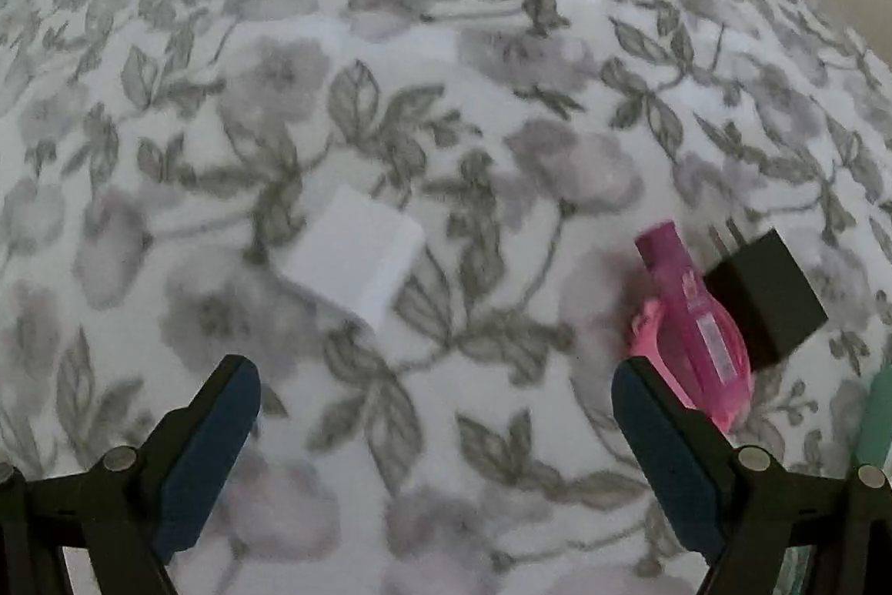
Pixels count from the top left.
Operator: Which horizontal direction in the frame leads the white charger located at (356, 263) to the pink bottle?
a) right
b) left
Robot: a
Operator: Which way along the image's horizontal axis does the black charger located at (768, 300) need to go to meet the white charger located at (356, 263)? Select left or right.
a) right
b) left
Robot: b
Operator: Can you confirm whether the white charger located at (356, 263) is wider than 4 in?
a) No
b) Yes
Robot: a
